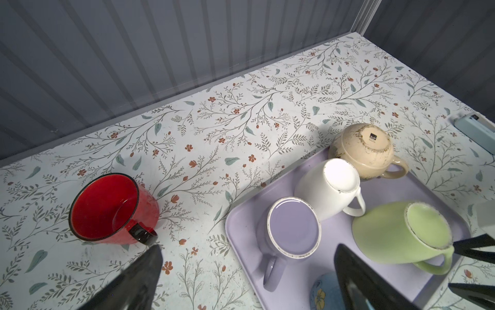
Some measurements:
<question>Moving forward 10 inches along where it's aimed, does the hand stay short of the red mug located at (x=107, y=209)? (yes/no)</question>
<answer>no</answer>
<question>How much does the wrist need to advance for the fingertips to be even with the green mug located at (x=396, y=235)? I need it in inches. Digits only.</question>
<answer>4.0</answer>
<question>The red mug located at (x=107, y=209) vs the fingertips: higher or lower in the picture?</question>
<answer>higher</answer>
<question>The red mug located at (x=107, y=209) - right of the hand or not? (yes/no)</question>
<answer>no</answer>
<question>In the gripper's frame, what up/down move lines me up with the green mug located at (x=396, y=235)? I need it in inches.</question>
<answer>down by 4.3</answer>
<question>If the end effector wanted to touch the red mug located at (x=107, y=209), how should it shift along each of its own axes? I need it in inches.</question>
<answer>left by 9.2; down by 4.7; forward by 6.4</answer>
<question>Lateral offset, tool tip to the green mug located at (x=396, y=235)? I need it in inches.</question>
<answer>right by 8.1</answer>
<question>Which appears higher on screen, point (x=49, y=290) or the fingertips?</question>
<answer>the fingertips</answer>
